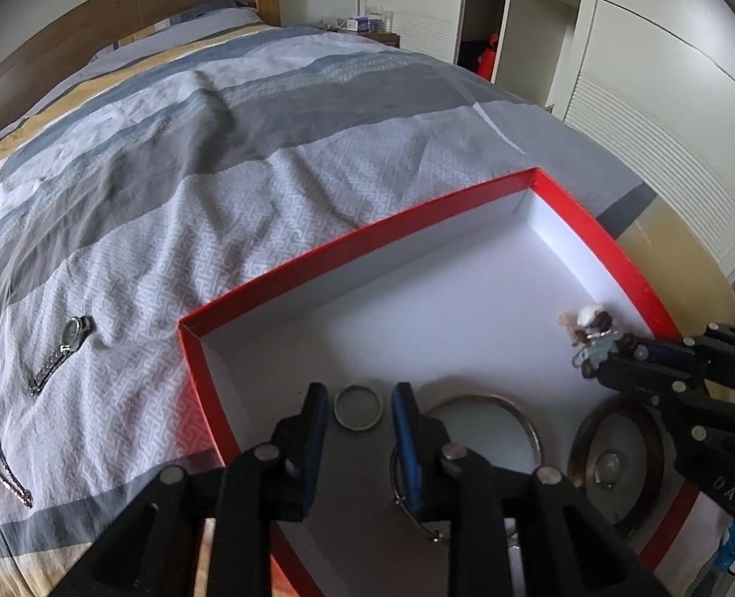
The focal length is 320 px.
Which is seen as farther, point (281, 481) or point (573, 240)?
point (573, 240)

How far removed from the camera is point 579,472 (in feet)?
0.351

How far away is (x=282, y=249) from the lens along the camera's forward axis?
167mm

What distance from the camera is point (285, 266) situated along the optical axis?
11.8 centimetres

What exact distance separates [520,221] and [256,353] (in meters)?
0.172

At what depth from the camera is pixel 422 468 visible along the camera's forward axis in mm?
73

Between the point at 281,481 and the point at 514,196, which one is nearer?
the point at 281,481

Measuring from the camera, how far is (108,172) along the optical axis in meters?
0.229

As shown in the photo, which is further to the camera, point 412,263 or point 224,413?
point 412,263

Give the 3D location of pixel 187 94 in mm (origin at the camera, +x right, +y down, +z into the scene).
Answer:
(-261, -304, 341)

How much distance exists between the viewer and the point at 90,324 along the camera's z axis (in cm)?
14.1

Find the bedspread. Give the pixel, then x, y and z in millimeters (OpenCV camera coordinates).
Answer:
(261, 132), at (-95, -152, 249)

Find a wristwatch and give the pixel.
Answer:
(72,336)

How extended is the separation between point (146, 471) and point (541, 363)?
0.195 meters

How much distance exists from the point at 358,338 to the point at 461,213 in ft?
0.267

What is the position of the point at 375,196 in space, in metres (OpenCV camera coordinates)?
(0.005, -0.065, 0.195)

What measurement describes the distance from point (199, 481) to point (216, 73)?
625mm

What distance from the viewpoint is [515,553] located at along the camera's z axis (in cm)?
9.2

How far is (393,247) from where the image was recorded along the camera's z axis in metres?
0.146

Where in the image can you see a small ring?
(358, 407)
